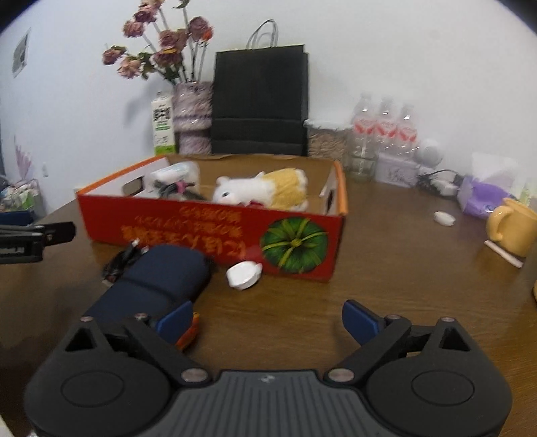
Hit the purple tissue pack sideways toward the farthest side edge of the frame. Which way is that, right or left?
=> left
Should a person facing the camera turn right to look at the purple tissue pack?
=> no
